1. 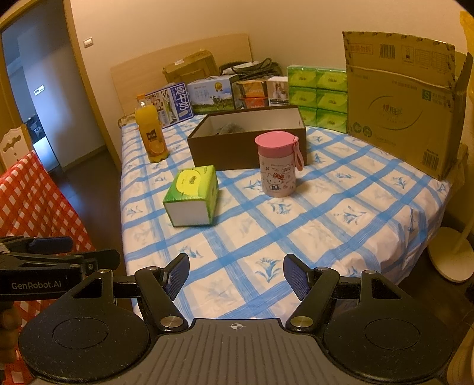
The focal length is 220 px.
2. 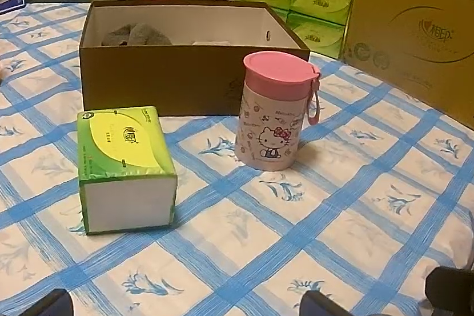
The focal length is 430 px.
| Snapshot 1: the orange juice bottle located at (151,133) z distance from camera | 75.6cm. |
